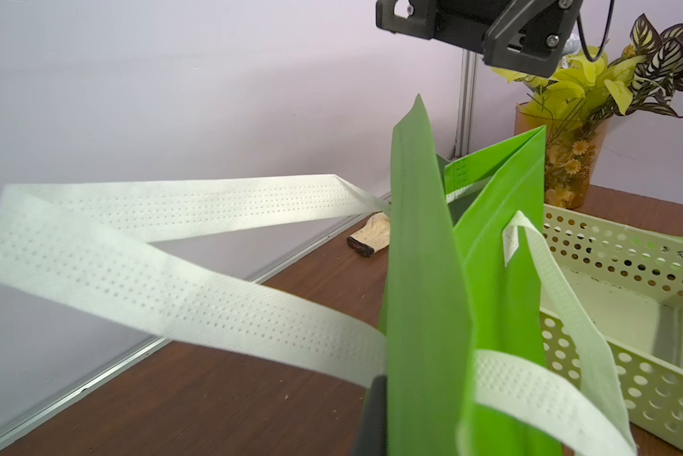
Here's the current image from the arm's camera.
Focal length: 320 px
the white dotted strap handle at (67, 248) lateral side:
left
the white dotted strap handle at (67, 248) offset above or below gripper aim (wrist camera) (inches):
up by 1.4
